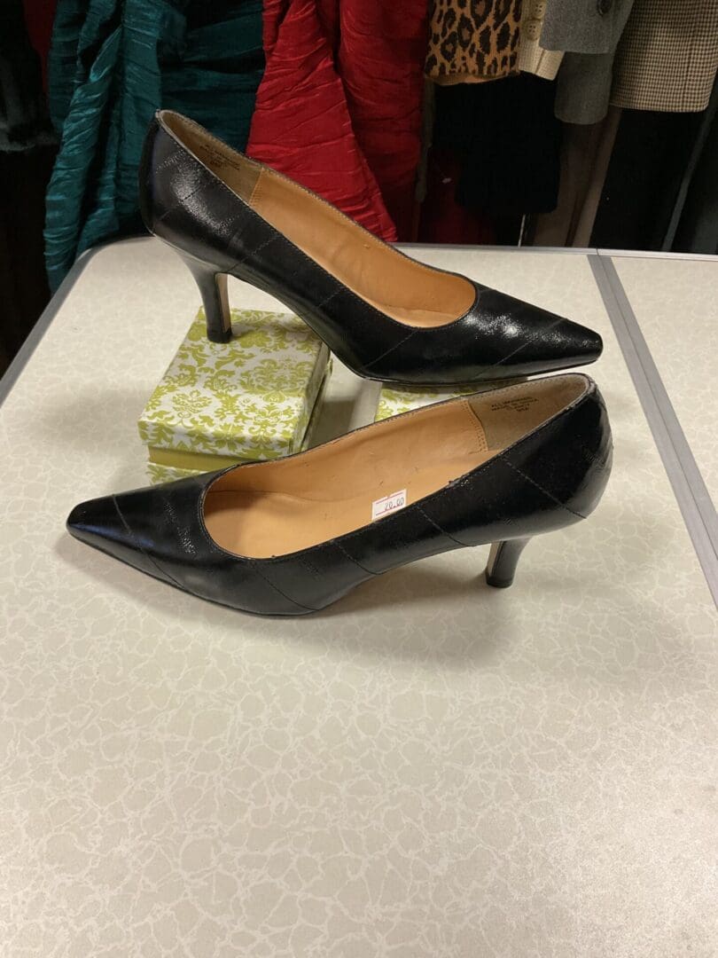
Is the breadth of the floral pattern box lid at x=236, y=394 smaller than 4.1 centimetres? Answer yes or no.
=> no
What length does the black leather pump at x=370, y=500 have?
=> 24.2 centimetres
